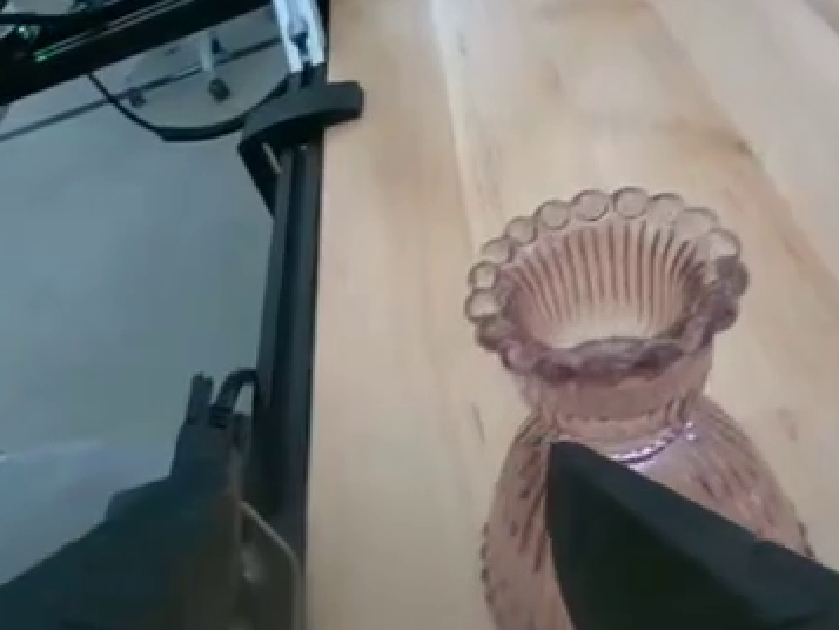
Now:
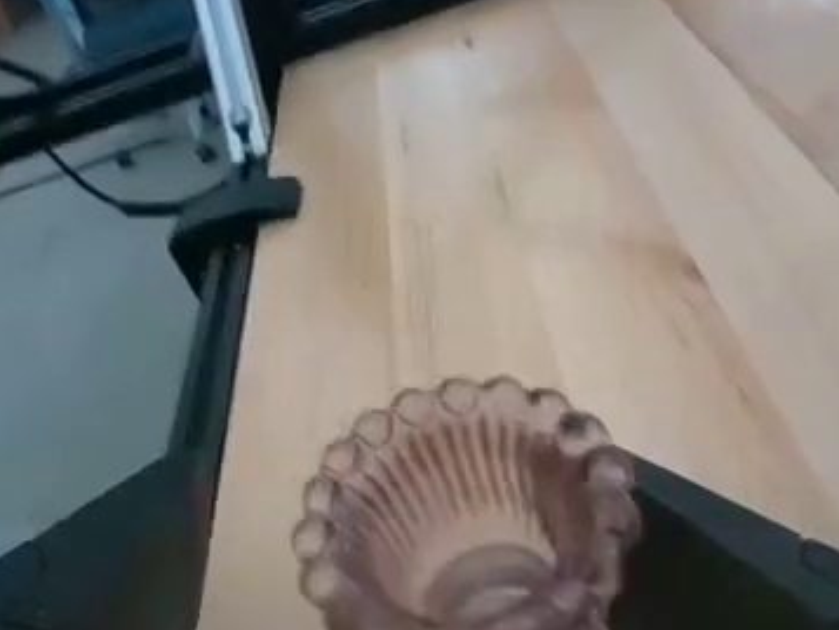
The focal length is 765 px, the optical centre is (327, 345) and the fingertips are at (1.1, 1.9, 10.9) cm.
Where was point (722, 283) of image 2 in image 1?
[771, 156]
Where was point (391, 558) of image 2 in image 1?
[538, 323]
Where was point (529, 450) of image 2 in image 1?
[648, 248]
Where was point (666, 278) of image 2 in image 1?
[718, 156]
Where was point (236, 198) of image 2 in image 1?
[299, 103]
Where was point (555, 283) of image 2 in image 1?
[615, 165]
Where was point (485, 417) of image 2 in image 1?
[612, 222]
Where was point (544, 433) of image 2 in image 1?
[662, 231]
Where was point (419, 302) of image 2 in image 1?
[488, 187]
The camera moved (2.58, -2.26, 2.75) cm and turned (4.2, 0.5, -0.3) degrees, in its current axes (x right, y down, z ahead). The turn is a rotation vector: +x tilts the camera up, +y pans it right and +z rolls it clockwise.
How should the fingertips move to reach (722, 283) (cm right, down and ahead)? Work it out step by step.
Match in image 1: (771, 156)
Lens distortion: small
With the camera's turn undone = (771, 156) rotated by (-4.2, -0.5, 0.3) degrees = (756, 218)
Shift in y = 218 - 283 = -65 px
Pixels from centre = 218 - 345 = -127 px
Depth = (focal length · move down - pixels from centre · move ahead) / shift = (765 · (-2.26) - (-127) · 2.75) / (-65) = (-1728.9 - (-349.25)) / (-65) = -1379.65 / (-65) = 21.2 cm
Right of the camera ≈ 11.1 cm
Down from the camera ≈ -1.7 cm
From the fingertips = (right, down, depth) - fingertips = (11.1, -1.7, 21.2) - (1.1, 1.9, 10.9) = (10.0, -3.6, 10.3) cm
Would the fingertips close on that exact spot? no
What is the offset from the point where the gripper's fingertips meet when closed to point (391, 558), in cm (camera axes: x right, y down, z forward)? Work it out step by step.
Match in image 1: (538, 323)
Lens distortion: small
With the camera's turn undone = (538, 323) rotated by (-4.2, -0.5, 0.3) degrees = (531, 380)
Shift in y = 380 - 558 = -178 px
Pixels from centre = 380 - 345 = 35 px
Depth = (focal length · move down - pixels from centre · move ahead) / shift = (765 · (-2.26) - 35 · 2.75) / (-178) = (-1728.9 - 96.25) / (-178) = -1825.15 / (-178) = 10.3 cm
Right of the camera = (x - centre x) · depth / focal length = (391 - 327) · 10.3 / 765 = 0.9 cm
Down from the camera = (y - centre y) · depth / focal length = (558 - 345) · 10.3 / 765 = 2.9 cm
From the fingertips = (right, down, depth) - fingertips = (0.9, 2.9, 10.3) - (1.1, 1.9, 10.9) = (-0.2, 1.0, -0.6) cm
Would the fingertips close on that exact spot? yes
